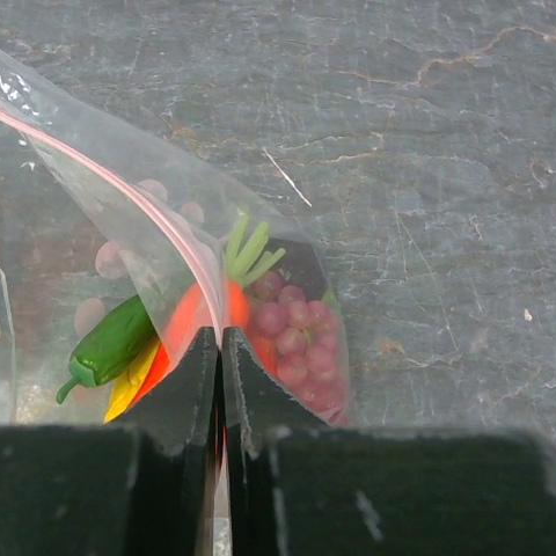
fingertips—the zip-top bag at pixel (x=50, y=266) distance?
a. 11 inches
b. 7 inches
c. 19 inches
d. 31 inches
a
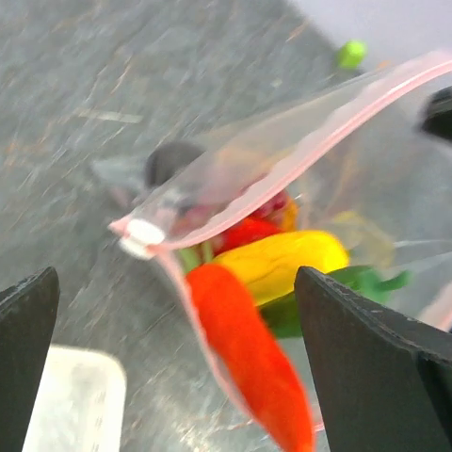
fingertips—the yellow mango at pixel (x=286, y=265) distance?
a. 10 inches
b. 5 inches
b
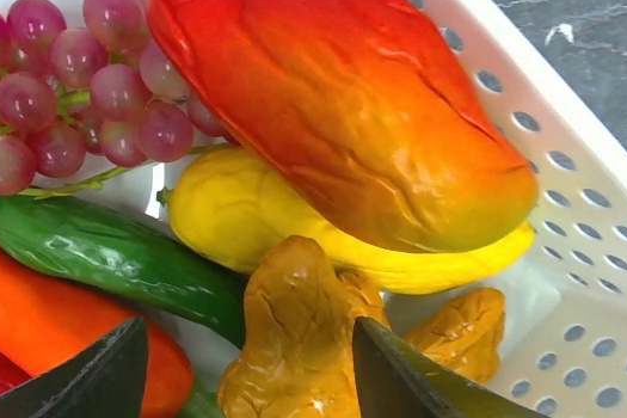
fingertips—the white basket at pixel (x=578, y=217) distance?
a. 3 inches
b. 4 inches
b
